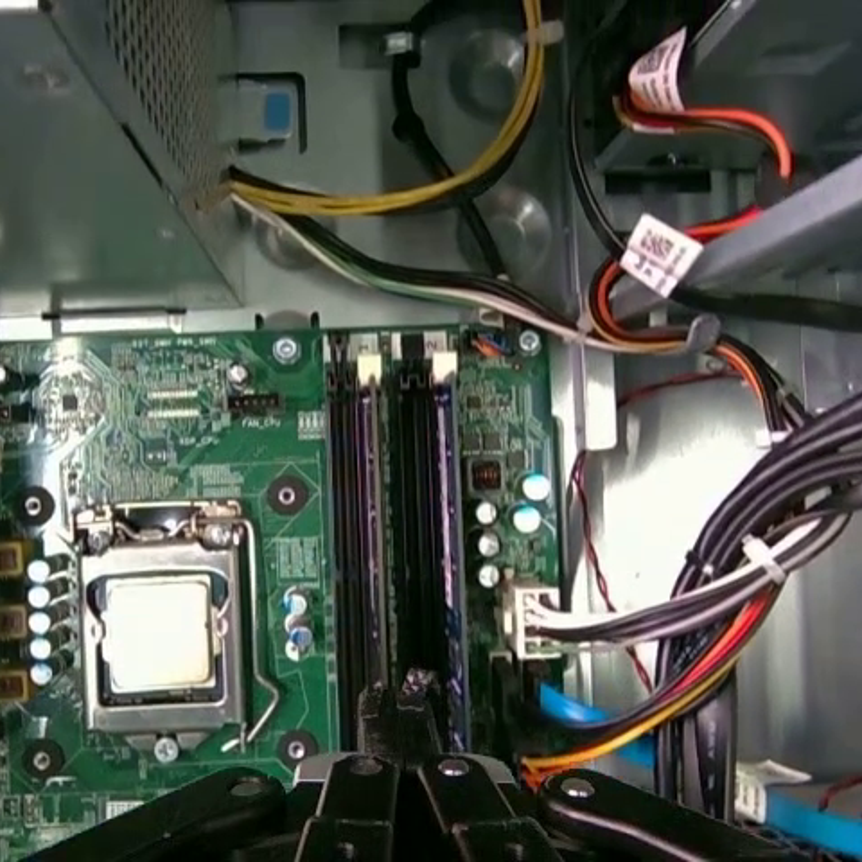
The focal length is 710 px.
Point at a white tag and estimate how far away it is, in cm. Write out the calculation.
Pixel: (659, 259)
Endpoints: (630, 237), (685, 272)
Size in pixels = √((685 − 630)² + (272 − 237)²) = 65 px
Real size ≈ 1.3 cm
Depth = focal length × real size ÷ size in pixels = 710 × 1.3 ÷ 65 = 14.2 cm
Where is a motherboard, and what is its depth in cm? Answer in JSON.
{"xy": [96, 570], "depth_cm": 20.5}
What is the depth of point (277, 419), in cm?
21.3
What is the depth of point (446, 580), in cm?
19.6
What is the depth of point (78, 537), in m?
0.21
